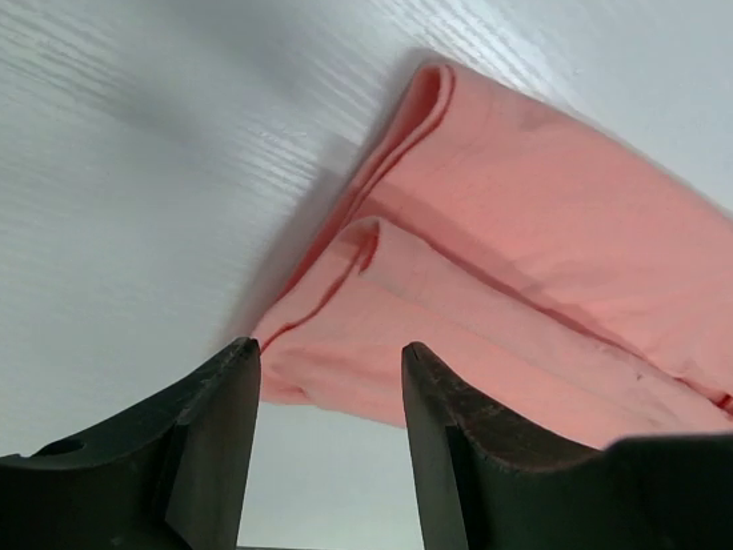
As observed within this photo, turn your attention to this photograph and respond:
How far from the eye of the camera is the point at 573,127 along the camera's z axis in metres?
0.211

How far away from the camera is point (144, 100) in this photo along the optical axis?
165 mm

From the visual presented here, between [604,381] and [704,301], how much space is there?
0.267ft

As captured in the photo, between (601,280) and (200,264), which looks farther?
(601,280)

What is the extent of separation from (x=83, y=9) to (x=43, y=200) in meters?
0.065

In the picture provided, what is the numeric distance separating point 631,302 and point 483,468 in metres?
0.279

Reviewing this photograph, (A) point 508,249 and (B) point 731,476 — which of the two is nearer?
(B) point 731,476

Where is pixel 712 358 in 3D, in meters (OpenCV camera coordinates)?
(0.246, 0.060, 0.373)

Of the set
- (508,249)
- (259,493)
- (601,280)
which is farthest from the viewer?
(259,493)

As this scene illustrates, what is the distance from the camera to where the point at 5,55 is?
0.482ft

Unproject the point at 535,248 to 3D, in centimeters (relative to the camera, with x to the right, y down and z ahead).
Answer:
(8.0, -1.3, 25.1)

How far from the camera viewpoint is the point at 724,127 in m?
0.240

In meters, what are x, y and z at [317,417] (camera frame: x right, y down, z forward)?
(-0.028, 0.082, 0.297)

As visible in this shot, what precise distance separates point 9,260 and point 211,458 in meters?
0.142

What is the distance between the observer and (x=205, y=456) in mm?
90

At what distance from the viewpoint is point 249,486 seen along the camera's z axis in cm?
32.3

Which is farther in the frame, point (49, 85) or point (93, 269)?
point (93, 269)

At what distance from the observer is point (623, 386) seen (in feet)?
1.055

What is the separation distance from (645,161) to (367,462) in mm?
241

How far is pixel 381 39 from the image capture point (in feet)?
0.574

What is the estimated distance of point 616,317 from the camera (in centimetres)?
30.7

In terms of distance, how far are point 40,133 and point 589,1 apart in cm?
18.9

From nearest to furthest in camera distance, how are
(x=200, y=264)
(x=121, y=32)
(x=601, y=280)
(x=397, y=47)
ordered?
(x=121, y=32), (x=397, y=47), (x=200, y=264), (x=601, y=280)
